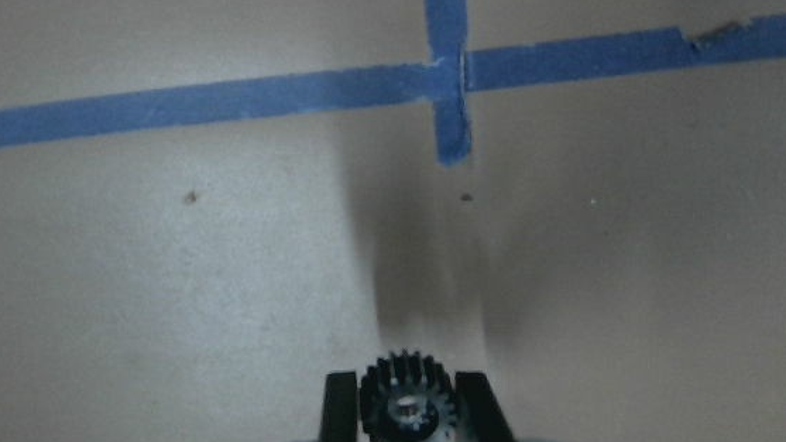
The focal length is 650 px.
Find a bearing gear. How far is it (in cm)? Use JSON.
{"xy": [408, 413], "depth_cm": 14.6}
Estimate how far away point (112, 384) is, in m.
0.187
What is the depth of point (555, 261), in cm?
17.0
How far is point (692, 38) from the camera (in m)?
0.156
